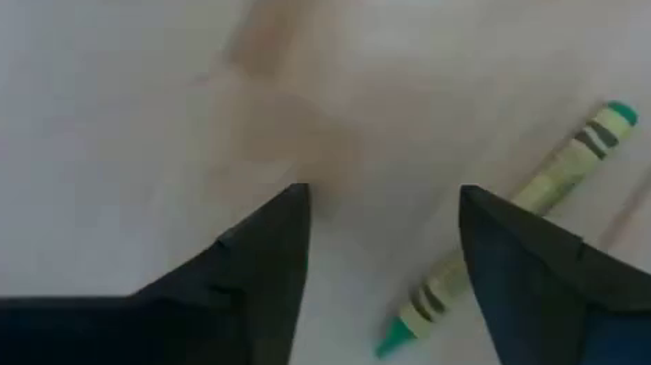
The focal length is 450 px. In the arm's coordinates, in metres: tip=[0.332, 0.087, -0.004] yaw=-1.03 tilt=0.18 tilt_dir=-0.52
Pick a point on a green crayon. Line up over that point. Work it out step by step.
Green crayon: pixel (554, 181)
Spot straight below the gripper: (382, 196)
Offset right in the image: about 0.047 m
Offset up in the image: about 0.001 m
Image right, in the arm's axes = (cos(yaw), sin(yaw)) = (cos(-1.03), sin(-1.03)) = (0.515, -0.857)
Image up, in the arm's axes = (-sin(yaw), cos(yaw)) = (0.857, 0.515)
Move = offset right * image right + offset up * image up = 0.047 * (0.515, -0.857) + 0.001 * (0.857, 0.515) = (0.025, -0.040) m
New position = tip + move = (0.332, 0.087) + (0.025, -0.040) = (0.357, 0.047) m
Length of the move = sqrt(0.025^2 + (-0.040)^2) = 0.047 m
Lined up already (within 0.02 m)? 0.047 >= 0.02, so no
